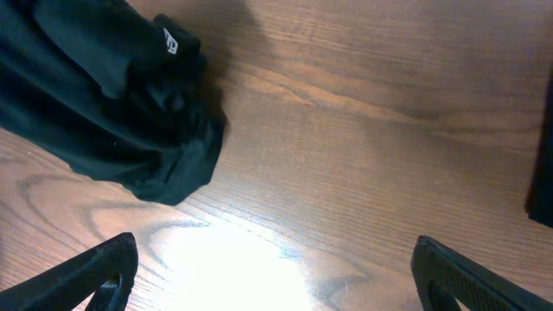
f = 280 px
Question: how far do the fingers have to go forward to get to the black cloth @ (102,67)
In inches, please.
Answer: around 5.5 inches

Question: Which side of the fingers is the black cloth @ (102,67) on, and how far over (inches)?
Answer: 5.0 inches to the left

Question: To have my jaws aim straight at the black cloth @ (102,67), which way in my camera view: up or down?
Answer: up

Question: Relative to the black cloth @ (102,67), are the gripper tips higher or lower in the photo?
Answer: lower

